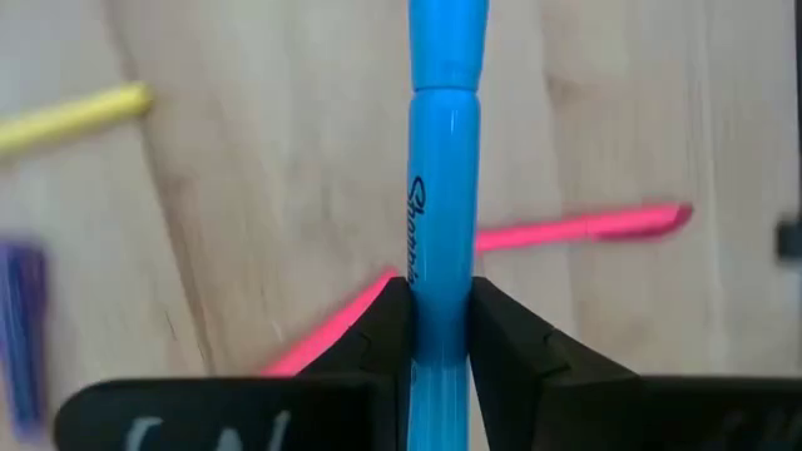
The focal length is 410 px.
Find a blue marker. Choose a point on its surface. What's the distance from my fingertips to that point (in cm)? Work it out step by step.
Where the fingertips would meet: pixel (442, 300), depth ~ 11.0 cm
Blue marker: pixel (446, 20), depth ~ 8.3 cm
Ahead = object depth - fingertip depth = 8.3 - 11.0 = -2.7 cm
Right of the fingertips ~ -0.1 cm
Down from the fingertips ~ -6.2 cm
Straight-line distance = sqrt(ahead**2 + right**2 + down**2) = sqrt((-2.7)**2 + (-0.1)**2 + (-6.2)**2) = 6.8 cm
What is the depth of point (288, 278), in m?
0.20
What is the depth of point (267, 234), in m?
0.20
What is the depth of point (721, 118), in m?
0.22
